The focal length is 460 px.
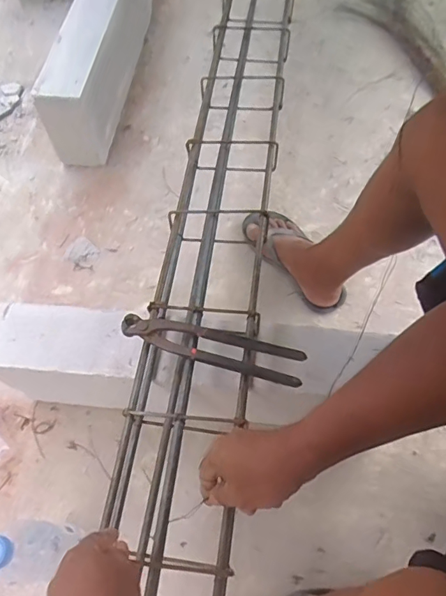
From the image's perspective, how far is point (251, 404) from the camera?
633mm

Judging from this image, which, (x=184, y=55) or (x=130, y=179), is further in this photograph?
(x=184, y=55)

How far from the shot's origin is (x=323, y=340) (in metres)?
0.620

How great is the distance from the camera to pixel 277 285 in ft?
2.867

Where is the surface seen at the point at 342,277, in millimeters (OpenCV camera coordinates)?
(201, -35, 768)

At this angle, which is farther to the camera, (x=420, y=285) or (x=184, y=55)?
(x=184, y=55)

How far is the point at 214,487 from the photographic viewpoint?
46.4 cm

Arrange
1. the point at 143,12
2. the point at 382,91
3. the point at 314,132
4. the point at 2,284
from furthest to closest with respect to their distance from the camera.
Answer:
1. the point at 143,12
2. the point at 382,91
3. the point at 314,132
4. the point at 2,284

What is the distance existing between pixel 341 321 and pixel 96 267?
50.2 centimetres

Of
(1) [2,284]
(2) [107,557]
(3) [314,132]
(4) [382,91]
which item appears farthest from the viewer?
(4) [382,91]

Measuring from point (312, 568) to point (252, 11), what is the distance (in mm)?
1045

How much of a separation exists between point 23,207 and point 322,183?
0.682 meters

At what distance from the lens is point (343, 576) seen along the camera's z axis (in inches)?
26.90

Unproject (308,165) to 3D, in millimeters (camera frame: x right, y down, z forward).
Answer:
(195, -304, 1024)

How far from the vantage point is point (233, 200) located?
100.7cm

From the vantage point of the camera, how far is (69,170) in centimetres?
108.1

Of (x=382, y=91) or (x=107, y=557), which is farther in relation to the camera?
(x=382, y=91)

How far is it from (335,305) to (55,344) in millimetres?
505

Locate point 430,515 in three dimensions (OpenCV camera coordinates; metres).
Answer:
(0.314, 0.327, 0.711)

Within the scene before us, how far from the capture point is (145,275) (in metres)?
0.920

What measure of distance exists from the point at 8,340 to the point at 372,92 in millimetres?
1026

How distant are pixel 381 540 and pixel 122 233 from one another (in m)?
0.730

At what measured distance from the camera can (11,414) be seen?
2.679 ft
